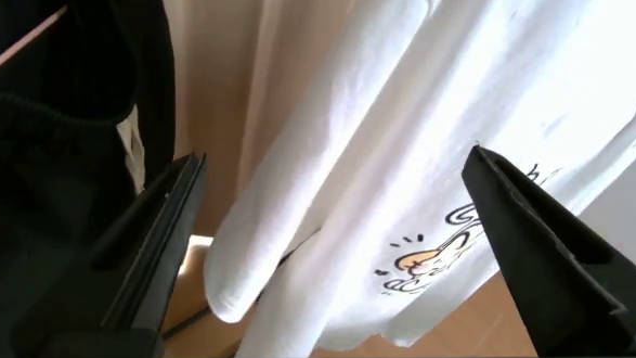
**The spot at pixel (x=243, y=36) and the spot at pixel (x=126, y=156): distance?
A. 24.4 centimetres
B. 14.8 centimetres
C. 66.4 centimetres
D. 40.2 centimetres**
D

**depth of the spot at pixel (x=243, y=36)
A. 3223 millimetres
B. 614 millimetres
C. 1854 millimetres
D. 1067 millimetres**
B

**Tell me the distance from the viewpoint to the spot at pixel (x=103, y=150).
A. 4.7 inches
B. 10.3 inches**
B

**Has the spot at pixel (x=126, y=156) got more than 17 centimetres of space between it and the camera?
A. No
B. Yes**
B

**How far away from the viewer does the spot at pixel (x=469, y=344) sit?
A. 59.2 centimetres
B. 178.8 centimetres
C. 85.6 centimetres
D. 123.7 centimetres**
D

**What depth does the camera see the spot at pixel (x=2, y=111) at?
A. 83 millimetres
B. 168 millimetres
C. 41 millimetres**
B

